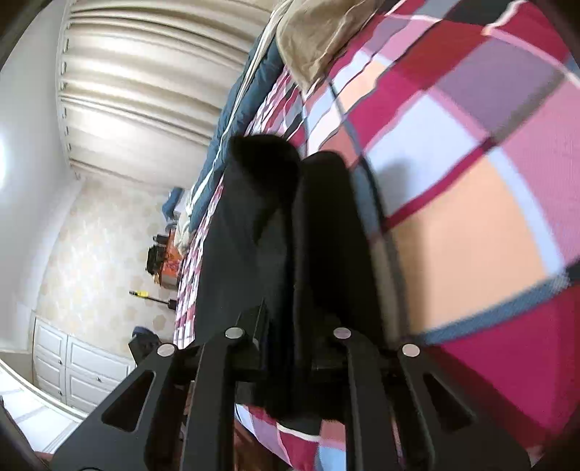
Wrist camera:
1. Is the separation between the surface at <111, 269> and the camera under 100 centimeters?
no
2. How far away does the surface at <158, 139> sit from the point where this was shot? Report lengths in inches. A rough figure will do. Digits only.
63
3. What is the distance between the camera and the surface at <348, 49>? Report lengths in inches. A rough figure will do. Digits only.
10
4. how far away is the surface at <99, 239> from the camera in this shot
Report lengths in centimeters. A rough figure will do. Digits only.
189
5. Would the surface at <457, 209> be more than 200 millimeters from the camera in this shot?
no
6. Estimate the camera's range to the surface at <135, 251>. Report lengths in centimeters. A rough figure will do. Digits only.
211
